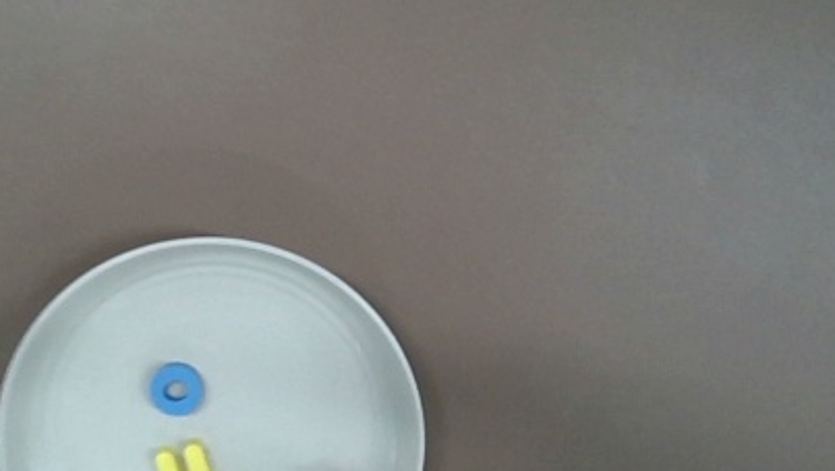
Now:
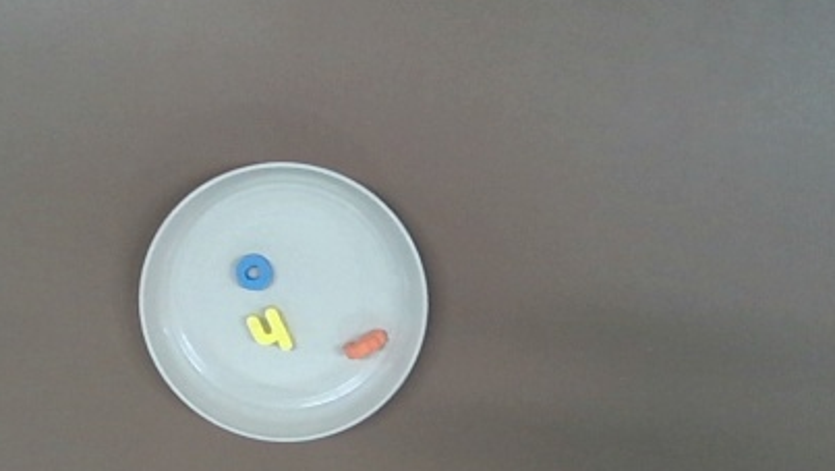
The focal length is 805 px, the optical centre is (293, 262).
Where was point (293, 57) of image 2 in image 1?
[268, 87]
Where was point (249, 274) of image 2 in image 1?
[169, 392]
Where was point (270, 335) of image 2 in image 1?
out of view
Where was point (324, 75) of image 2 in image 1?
[310, 120]
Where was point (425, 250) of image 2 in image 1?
[426, 385]
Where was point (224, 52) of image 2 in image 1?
[169, 68]
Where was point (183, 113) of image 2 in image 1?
[98, 148]
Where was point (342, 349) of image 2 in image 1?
out of view
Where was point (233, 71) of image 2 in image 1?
[178, 97]
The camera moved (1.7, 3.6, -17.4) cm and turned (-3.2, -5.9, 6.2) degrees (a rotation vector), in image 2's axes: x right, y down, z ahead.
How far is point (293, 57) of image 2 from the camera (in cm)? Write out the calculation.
Same point in image 1: (268, 87)
Lens distortion: small
Without the rotation = (268, 87) rotated by (3.2, 5.9, -6.2) degrees = (330, 38)
Parallax in x = 330 − 293 = 37 px
Pixels from centre = 330 − 293 = 37 px
Depth = (focal length × move right − pixels from centre × move ahead) ÷ parallax = (805 × 1.7 − 37 × (-17.4)) ÷ 37 = (1368.5 − (-643.8)) ÷ 37 = 2012.3 ÷ 37 = 54.4 cm
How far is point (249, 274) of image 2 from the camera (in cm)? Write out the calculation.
Same point in image 1: (169, 392)
Lens distortion: small
Without the rotation = (169, 392) rotated by (3.2, 5.9, -6.2) degrees = (265, 353)
Parallax in y = 353 − 274 = 79 px
Pixels from centre = 353 − 262 = 91 px
Depth = (focal length × move down − pixels from centre × move ahead) ÷ parallax = (805 × 3.6 − 91 × (-17.4)) ÷ 79 = (2898 − (-1583.4)) ÷ 79 = 4481.4 ÷ 79 = 56.7 cm
